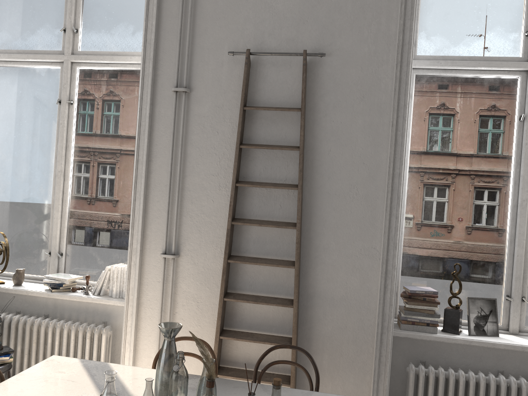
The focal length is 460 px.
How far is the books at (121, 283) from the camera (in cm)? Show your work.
Opposite edges: (123, 264), (121, 298)
Physical span ~ 26.9 cm
Span in pixels = sqrt((123 - 121)**2 + (298 - 264)**2) = 34 px
Distance from the camera = focal length * physical span / span in pixels = 460 * 26.9 / 34 = 363.9 cm
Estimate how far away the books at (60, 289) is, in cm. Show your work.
Opposite edges: (51, 290), (70, 289)
Physical span ~ 15.9 cm
Span in pixels = sqrt((70 - 51)**2 + (290 - 289)**2) = 19 px
Distance from the camera = focal length * physical span / span in pixels = 460 * 15.9 / 19 = 384.9 cm
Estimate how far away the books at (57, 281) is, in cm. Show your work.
Opposite edges: (43, 279), (76, 283)
Physical span ~ 26.8 cm
Span in pixels = sqrt((76 - 43)**2 + (283 - 279)**2) = 33 px
Distance from the camera = focal length * physical span / span in pixels = 460 * 26.8 / 33 = 373.6 cm
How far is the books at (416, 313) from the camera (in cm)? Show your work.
Opposite edges: (399, 309), (440, 317)
Physical span ~ 29.8 cm
Span in pixels = sqrt((440 - 399)**2 + (317 - 309)**2) = 42 px
Distance from the camera = focal length * physical span / span in pixels = 460 * 29.8 / 42 = 326.4 cm
